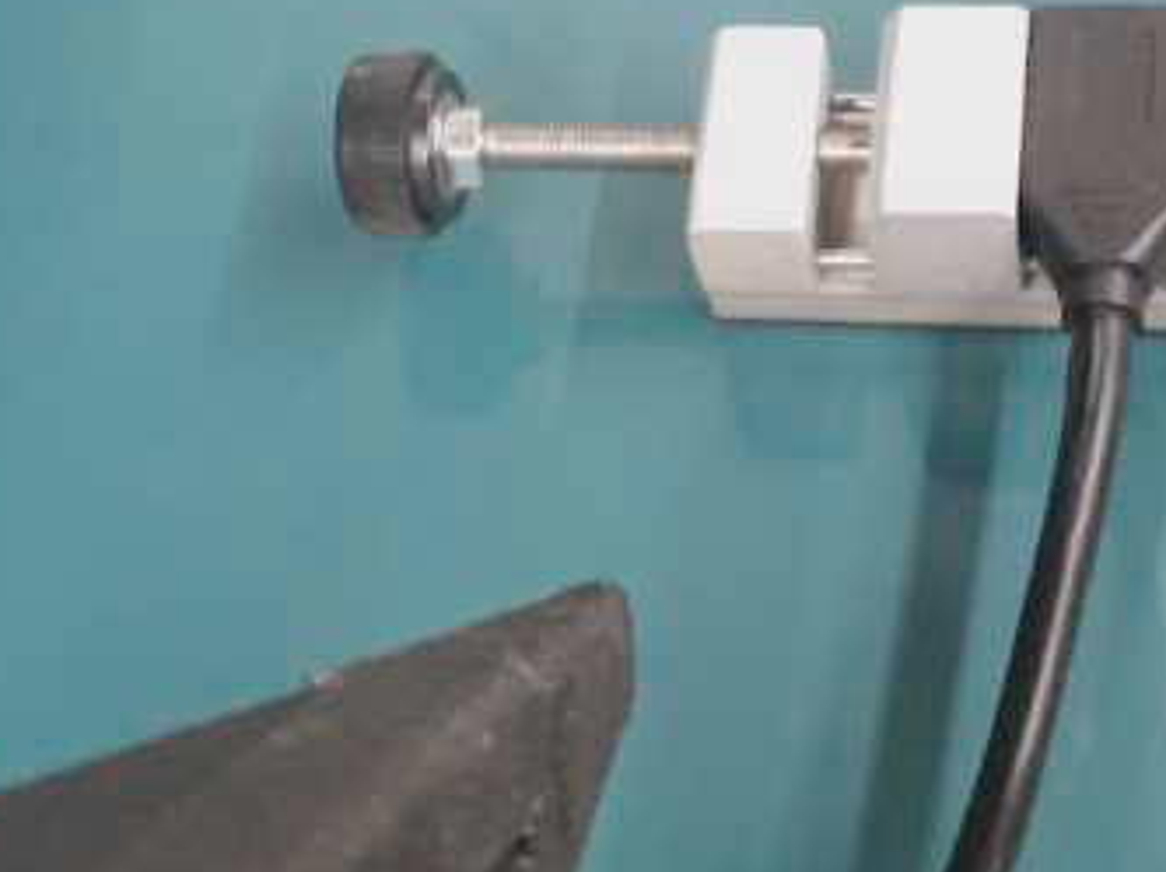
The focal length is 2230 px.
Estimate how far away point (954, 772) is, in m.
0.212
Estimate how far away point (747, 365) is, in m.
0.233
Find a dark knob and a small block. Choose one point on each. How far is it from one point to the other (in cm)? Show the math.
Dark knob: pixel (393, 180), depth: about 22.3 cm
Small block: pixel (954, 61), depth: about 21.9 cm
Offset in the image plane: about 5.7 cm
Depth offset = 22.3 - 21.9 = 0.4 cm
Distance = sqrt(offset in the image plane^2 + depth offset^2) = sqrt(5.7^2 + 0.4^2) = 5.7 cm
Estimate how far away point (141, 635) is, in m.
0.226
